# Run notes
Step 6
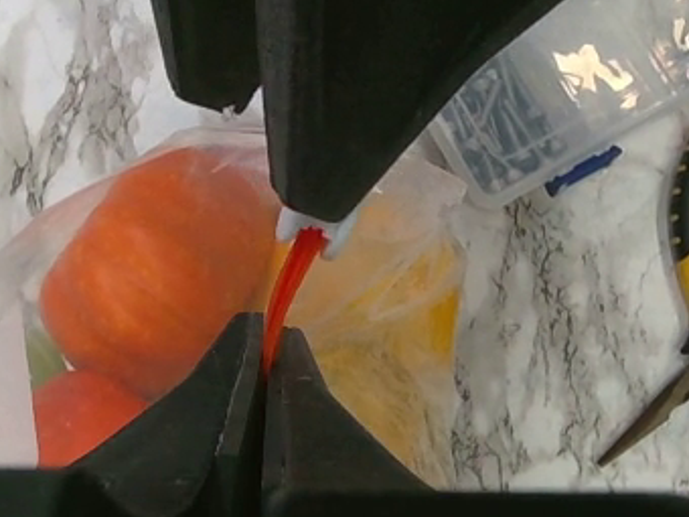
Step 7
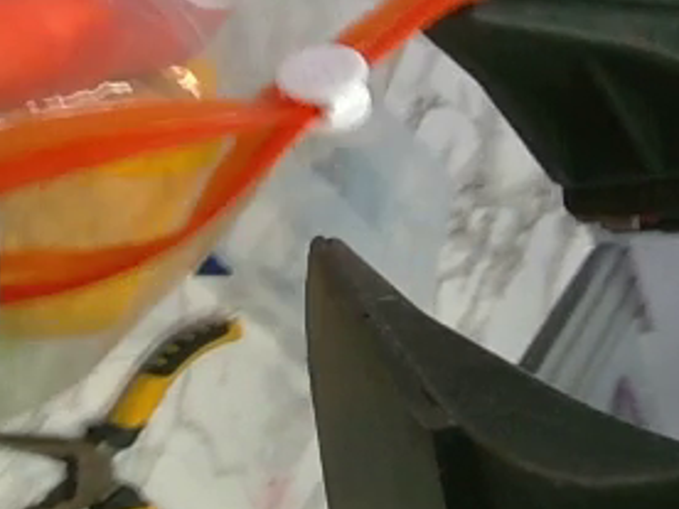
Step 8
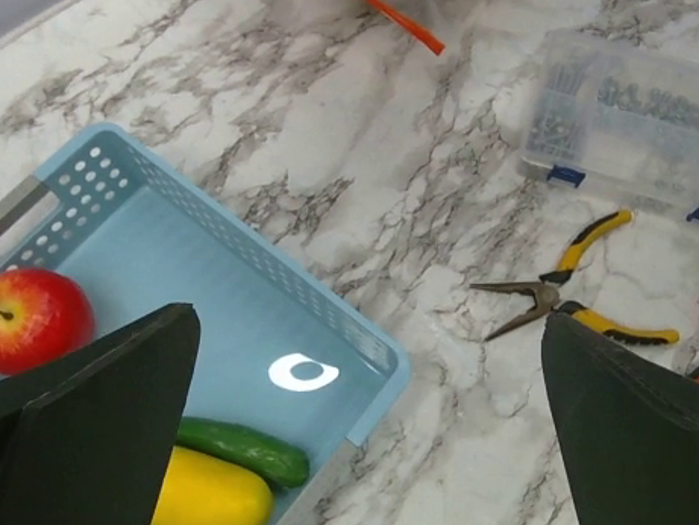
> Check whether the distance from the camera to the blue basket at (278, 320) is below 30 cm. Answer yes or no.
no
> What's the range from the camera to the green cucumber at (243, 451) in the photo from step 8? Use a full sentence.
The estimated depth of the green cucumber at (243, 451) in the photo from step 8 from the camera is 41.5 cm.
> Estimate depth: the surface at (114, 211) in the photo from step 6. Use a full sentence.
The surface at (114, 211) in the photo from step 6 sits 23.6 cm from the camera.
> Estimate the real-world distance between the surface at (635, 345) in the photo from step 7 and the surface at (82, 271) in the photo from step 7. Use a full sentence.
The distance of the surface at (635, 345) in the photo from step 7 from the surface at (82, 271) in the photo from step 7 is about 79.1 cm.
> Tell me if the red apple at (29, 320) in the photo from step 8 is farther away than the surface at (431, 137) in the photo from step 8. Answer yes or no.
no
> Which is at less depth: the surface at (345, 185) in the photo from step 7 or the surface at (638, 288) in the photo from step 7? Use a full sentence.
Of the surface at (345, 185) in the photo from step 7 and the surface at (638, 288) in the photo from step 7, the shallower in depth is the surface at (345, 185) in the photo from step 7.
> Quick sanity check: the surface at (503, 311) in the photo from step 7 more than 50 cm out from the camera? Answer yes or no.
yes
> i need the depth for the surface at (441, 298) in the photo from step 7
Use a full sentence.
The distance between the lens and the surface at (441, 298) in the photo from step 7 is 65.1 cm.
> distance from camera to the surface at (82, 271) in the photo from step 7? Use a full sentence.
The depth of the surface at (82, 271) in the photo from step 7 is 16.9 cm.
